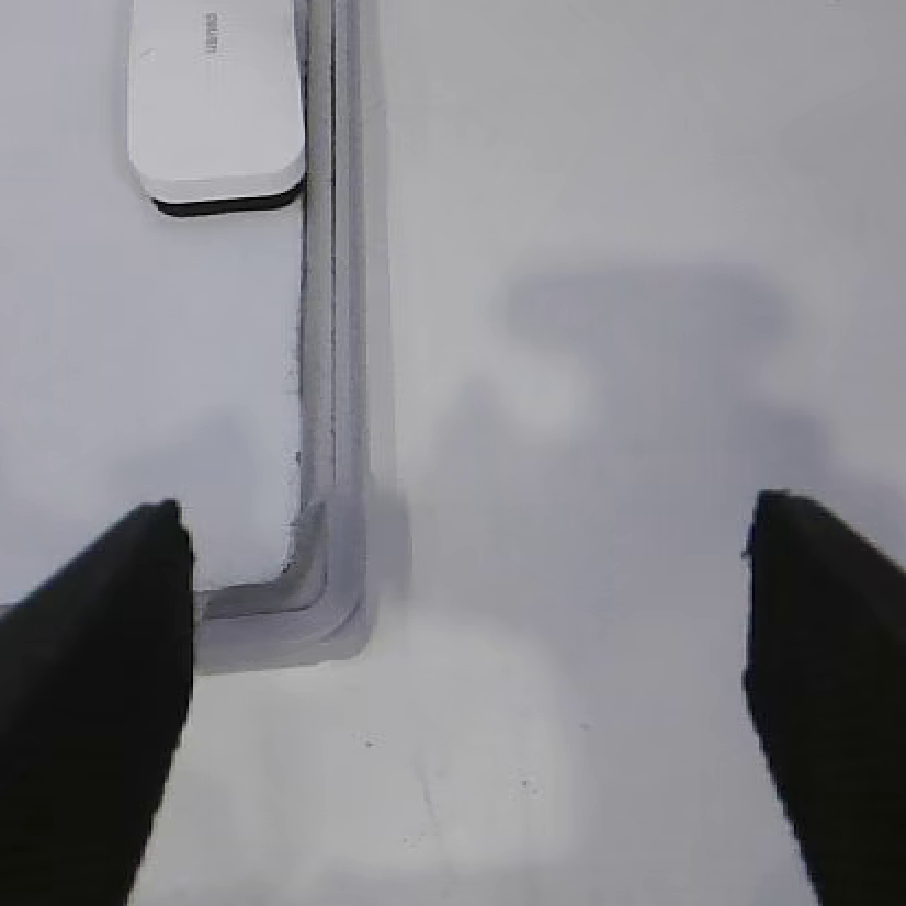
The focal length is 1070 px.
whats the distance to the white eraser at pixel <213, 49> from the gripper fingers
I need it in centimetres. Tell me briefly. approx 34.5 cm
